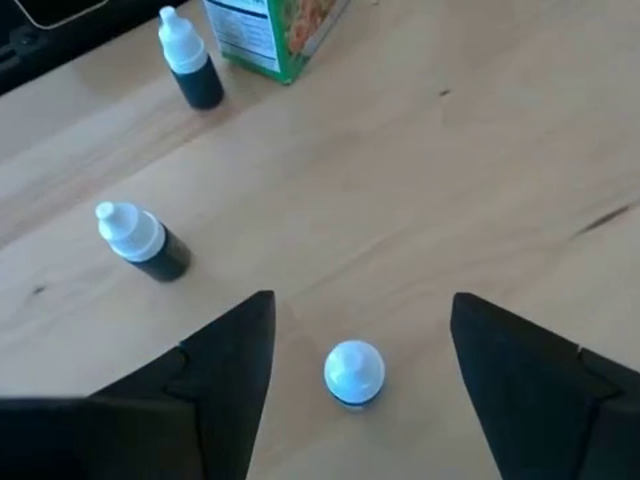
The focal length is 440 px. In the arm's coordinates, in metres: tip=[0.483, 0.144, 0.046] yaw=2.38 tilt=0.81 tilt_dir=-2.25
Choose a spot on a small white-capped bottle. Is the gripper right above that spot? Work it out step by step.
Small white-capped bottle: at (354, 374)
Going straight down, the gripper lands at: (368, 345)
Error right in the image ≈ -0.004 m
Error up in the image ≈ -0.010 m
Image right, in the arm's axes = (cos(yaw), sin(yaw)) = (cos(2.38), sin(2.38)) = (-0.724, 0.690)
Image up, in the arm's axes = (-sin(yaw), cos(yaw)) = (-0.690, -0.724)
Move = error right × image right + error up × image up = -0.004 × (-0.724, 0.690) + (-0.010) × (-0.690, -0.724) = (0.010, 0.004) m
Target = tip + move = (0.483, 0.144) + (0.010, 0.004) = (0.493, 0.148) m
Distance to move = √(0.010² + 0.004²) = 0.011 m
Lined up (within 0.02 m)? 0.011 < 0.02, so yes
